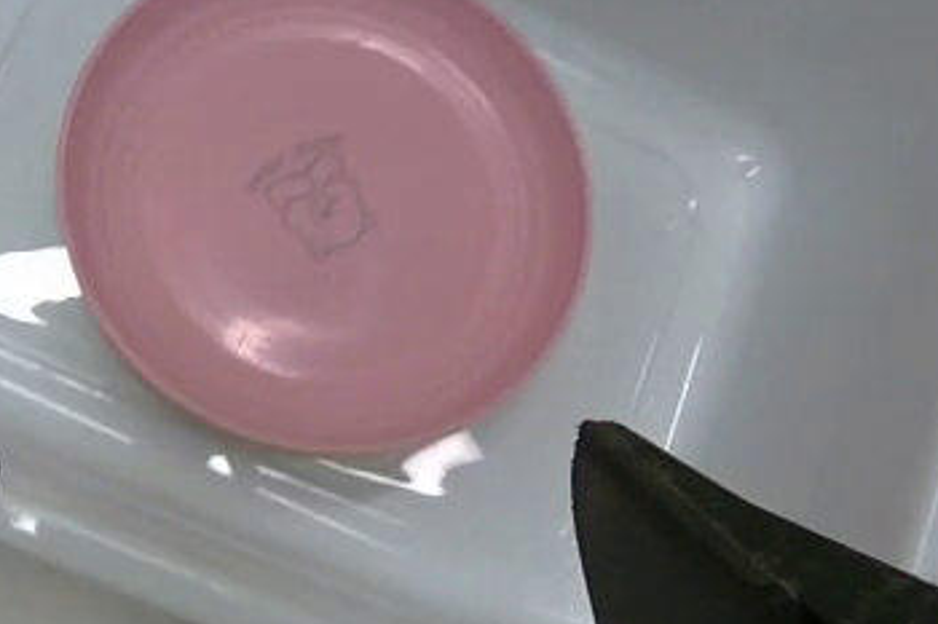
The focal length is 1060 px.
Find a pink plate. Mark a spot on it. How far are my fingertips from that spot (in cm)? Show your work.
Where the fingertips would meet: pixel (276, 444), depth ≈ 14.9 cm
Pink plate: pixel (325, 202), depth ≈ 40.7 cm
Ahead = object depth - fingertip depth = 40.7 - 14.9 = 25.8 cm
Right of the fingertips ≈ 1.0 cm
Down from the fingertips ≈ -6.5 cm
Total distance = √(ahead² + right² + down²) = √(25.8² + 1.0² + (-6.5)²) = 26.6 cm
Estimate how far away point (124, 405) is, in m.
0.429
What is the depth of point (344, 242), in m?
0.407
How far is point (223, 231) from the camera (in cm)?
39.5
